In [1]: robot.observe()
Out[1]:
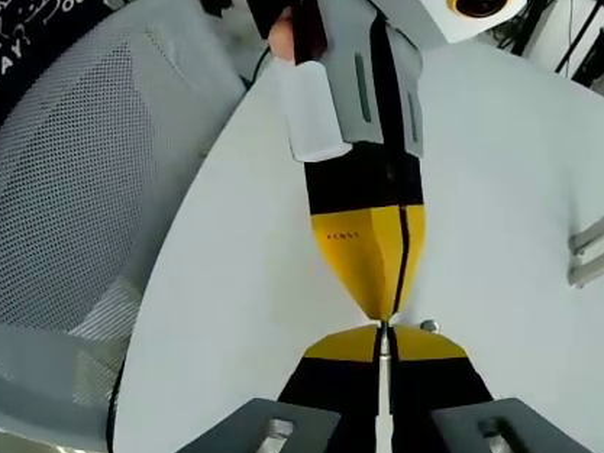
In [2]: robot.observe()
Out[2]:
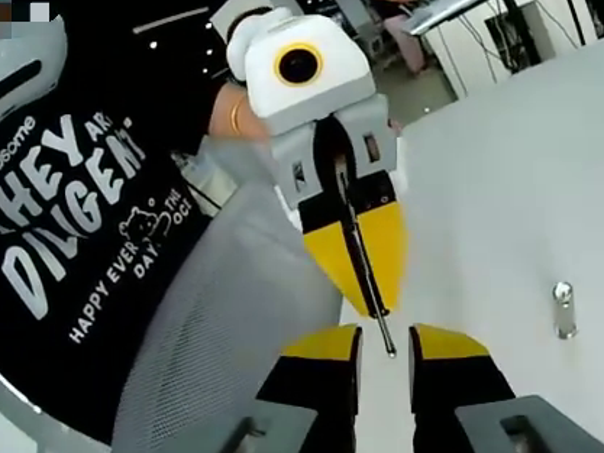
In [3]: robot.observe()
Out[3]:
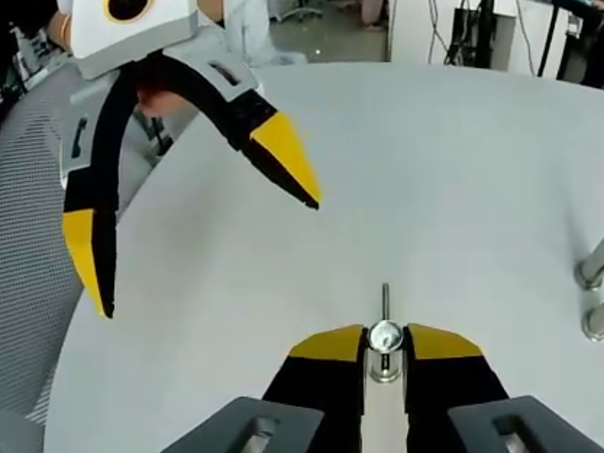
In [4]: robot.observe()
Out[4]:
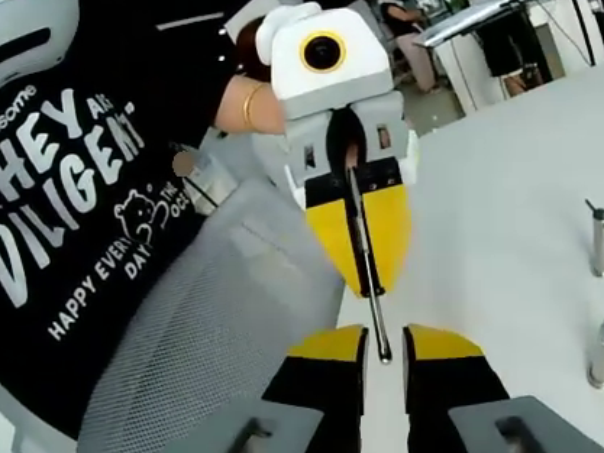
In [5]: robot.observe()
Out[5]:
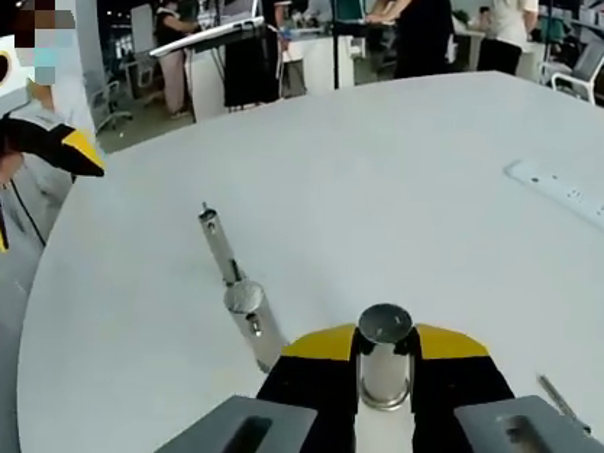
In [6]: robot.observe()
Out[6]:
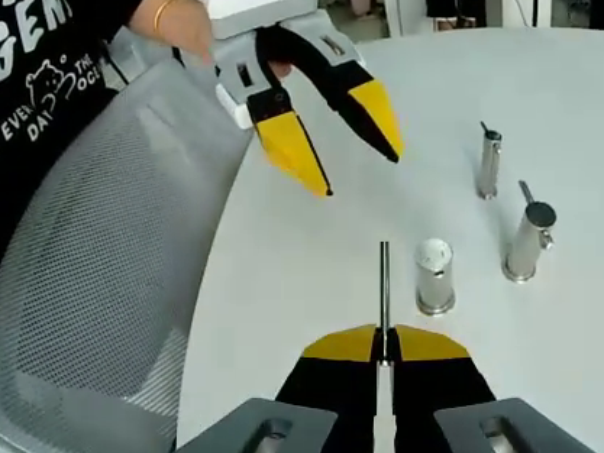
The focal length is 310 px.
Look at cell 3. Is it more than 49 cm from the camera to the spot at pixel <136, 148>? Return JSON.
{"value": false}
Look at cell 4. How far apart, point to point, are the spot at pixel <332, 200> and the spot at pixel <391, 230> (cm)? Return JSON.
{"value_cm": 3.5}
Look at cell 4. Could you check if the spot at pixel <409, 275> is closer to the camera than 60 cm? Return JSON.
{"value": true}
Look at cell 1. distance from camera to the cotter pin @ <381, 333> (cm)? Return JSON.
{"value_cm": 10.9}
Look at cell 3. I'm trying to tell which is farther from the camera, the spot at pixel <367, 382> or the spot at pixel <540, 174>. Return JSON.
{"value": "spot at pixel <540, 174>"}
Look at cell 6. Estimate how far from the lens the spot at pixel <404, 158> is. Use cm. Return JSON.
{"value_cm": 27.4}
